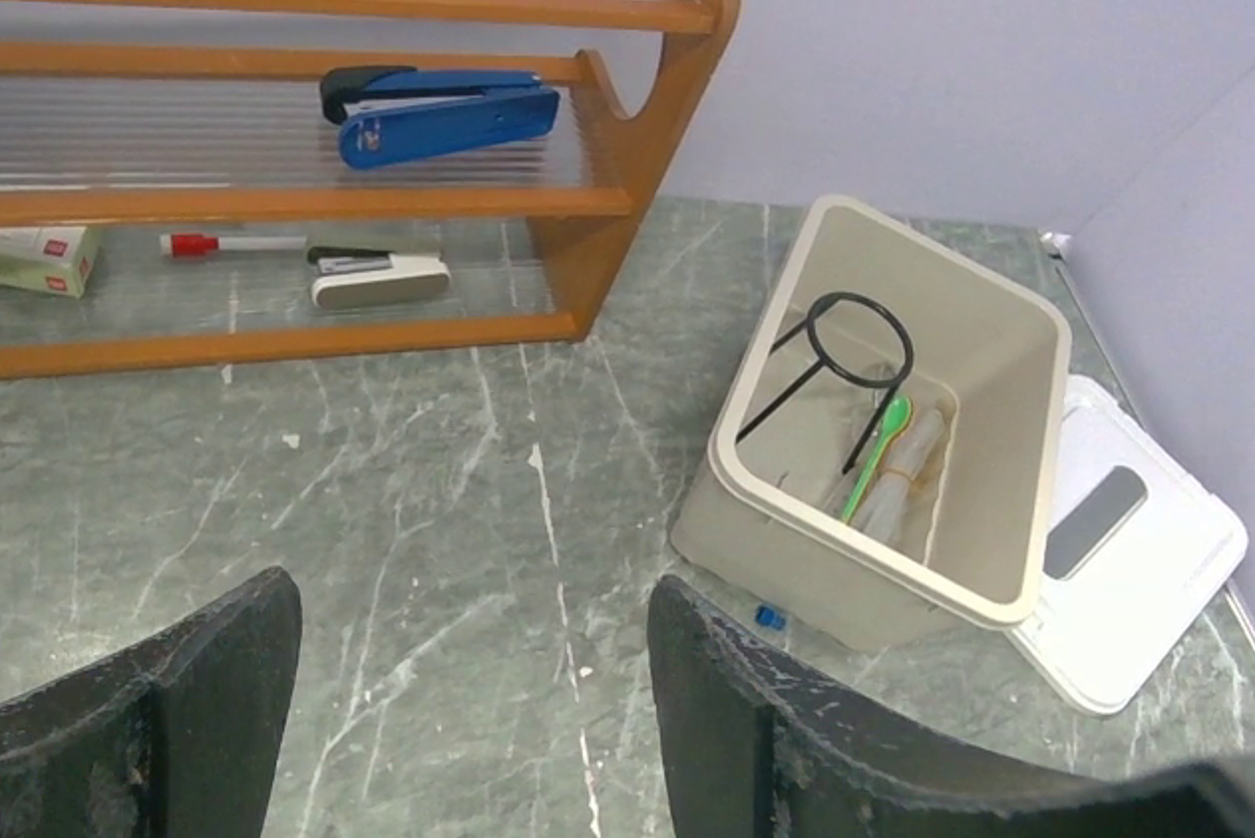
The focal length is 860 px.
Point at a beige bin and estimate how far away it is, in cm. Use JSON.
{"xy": [878, 594], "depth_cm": 53.5}
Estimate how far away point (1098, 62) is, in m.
0.739
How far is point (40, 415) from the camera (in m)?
0.578
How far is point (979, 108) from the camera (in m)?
0.770
